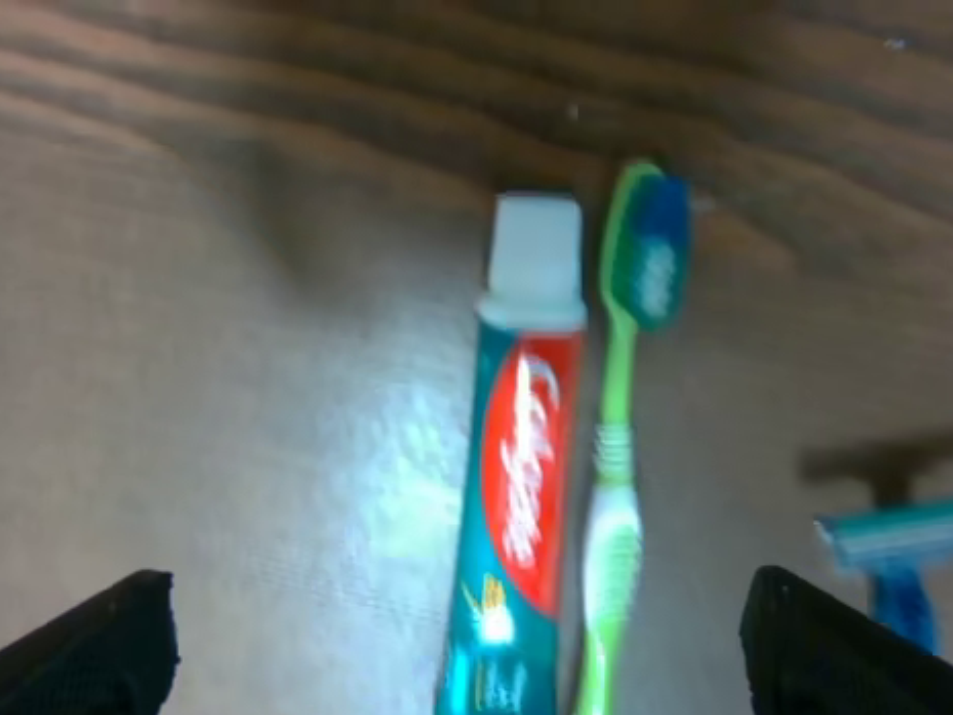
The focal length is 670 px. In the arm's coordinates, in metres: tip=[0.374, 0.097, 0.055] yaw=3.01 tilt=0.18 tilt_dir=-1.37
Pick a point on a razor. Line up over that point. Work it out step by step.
Razor: pixel (923, 537)
Where the gripper would land: (457, 438)
Gap right in the picture ≈ 0.100 m
Gap up in the picture ≈ -0.013 m
Picture right, in the arm's axes = (cos(yaw), sin(yaw)) = (cos(3.01), sin(3.01)) = (-0.991, 0.131)
Picture up, in the arm's axes = (-sin(yaw), cos(yaw)) = (-0.131, -0.991)
Move = gap right × picture right + gap up × picture up = 0.100 × (-0.991, 0.131) + (-0.013) × (-0.131, -0.991) = (-0.097, 0.026) m
New position = tip + move = (0.374, 0.097) + (-0.097, 0.026) = (0.277, 0.123) m
Distance to move = √((-0.097)² + 0.026²) = 0.100 m
Already lined up (within 0.02 m)? 0.100 ≥ 0.02, so no
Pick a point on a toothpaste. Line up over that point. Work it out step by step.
Toothpaste: pixel (517, 511)
Where the gripper would land: (457, 438)
Gap right in the picture ≈ 0.013 m
Gap up in the picture ≈ -0.009 m
Picture right, in the arm's axes = (cos(yaw), sin(yaw)) = (cos(3.01), sin(3.01)) = (-0.991, 0.131)
Picture up, in the arm's axes = (-sin(yaw), cos(yaw)) = (-0.131, -0.991)
Move = gap right × picture right + gap up × picture up = 0.013 × (-0.991, 0.131) + (-0.009) × (-0.131, -0.991) = (-0.012, 0.011) m
New position = tip + move = (0.374, 0.097) + (-0.012, 0.011) = (0.362, 0.108) m
Distance to move = √((-0.012)² + 0.011²) = 0.016 m
Already lined up (within 0.02 m)? 0.016 < 0.02, so yes
